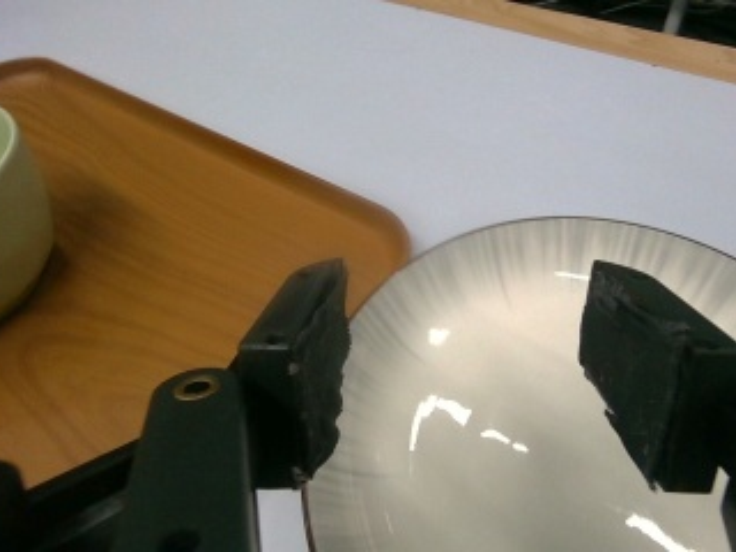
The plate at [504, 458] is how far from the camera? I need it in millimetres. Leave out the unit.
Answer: 165
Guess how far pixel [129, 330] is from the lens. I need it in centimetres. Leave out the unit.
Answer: 22.6
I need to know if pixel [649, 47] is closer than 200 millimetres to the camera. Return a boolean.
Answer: False
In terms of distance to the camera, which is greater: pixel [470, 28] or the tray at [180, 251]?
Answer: pixel [470, 28]
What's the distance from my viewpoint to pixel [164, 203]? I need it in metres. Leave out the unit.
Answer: 0.282
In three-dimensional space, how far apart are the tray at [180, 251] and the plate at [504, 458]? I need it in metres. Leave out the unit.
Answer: 0.180
